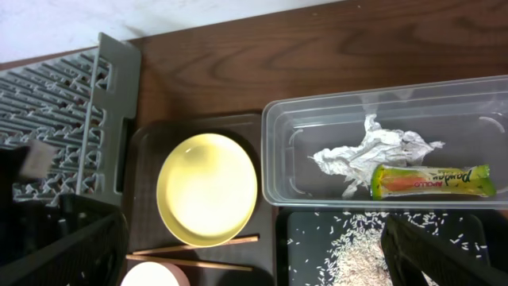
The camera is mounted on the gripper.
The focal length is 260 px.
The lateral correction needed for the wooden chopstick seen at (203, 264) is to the left.
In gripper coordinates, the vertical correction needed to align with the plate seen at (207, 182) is 0.18 m down.
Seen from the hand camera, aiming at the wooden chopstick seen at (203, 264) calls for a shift down.
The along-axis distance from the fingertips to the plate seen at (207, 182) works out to 0.31 m.
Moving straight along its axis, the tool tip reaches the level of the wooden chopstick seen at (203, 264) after 0.23 m.
